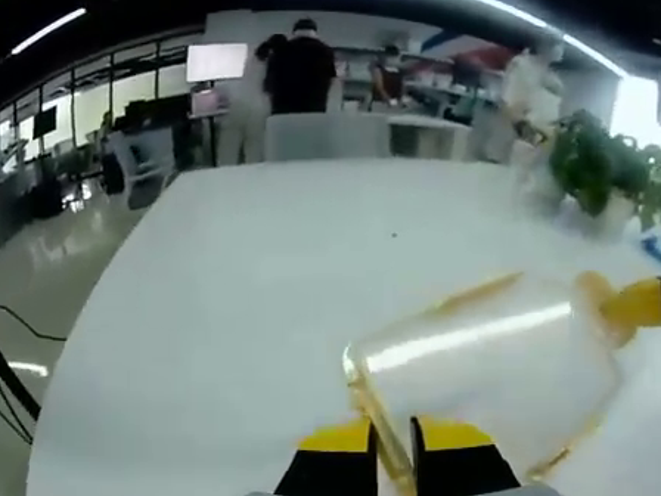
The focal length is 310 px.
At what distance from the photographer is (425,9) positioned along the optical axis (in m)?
3.554

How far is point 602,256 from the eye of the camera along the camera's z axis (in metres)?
0.459

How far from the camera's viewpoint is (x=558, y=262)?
17.18 inches

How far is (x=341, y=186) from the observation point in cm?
75.6

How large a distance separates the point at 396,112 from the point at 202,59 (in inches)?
96.07

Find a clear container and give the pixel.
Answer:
(487,366)

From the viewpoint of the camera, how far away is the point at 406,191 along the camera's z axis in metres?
0.729

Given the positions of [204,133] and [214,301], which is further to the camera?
[204,133]

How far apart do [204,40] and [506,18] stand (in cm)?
439.5

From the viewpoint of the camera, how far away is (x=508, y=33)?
356.9 cm

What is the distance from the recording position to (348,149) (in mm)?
1049

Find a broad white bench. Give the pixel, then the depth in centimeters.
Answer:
(251, 300), 36.6 centimeters

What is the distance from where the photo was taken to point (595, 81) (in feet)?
10.469

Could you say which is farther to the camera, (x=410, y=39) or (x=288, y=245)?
(x=410, y=39)

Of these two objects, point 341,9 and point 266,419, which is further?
point 341,9

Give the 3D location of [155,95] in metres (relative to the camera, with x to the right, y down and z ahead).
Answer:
(-2.692, -2.243, 3.694)

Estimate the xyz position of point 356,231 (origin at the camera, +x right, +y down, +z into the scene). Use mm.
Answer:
(43, -29, 527)

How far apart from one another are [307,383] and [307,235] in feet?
0.961

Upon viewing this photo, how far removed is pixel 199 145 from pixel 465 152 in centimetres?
300.4
